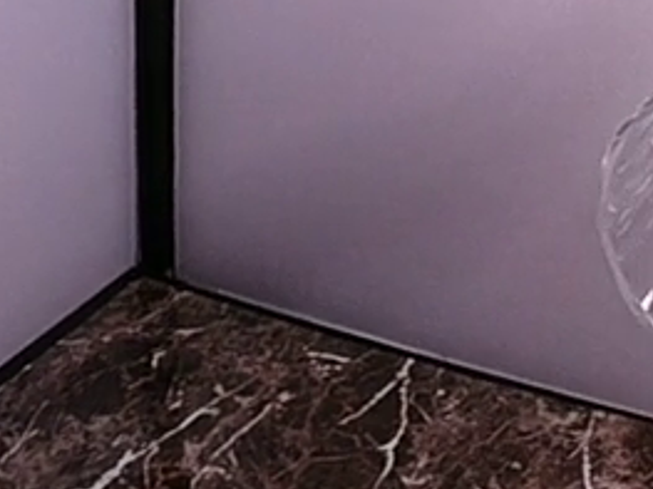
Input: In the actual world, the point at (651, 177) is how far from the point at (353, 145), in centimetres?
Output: 62.7
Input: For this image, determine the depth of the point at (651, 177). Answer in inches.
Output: 7.2
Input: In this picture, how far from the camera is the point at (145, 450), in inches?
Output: 25.4
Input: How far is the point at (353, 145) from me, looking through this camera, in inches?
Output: 31.7
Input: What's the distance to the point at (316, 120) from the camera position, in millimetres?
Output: 811
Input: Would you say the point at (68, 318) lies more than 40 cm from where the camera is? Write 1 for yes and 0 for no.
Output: 1
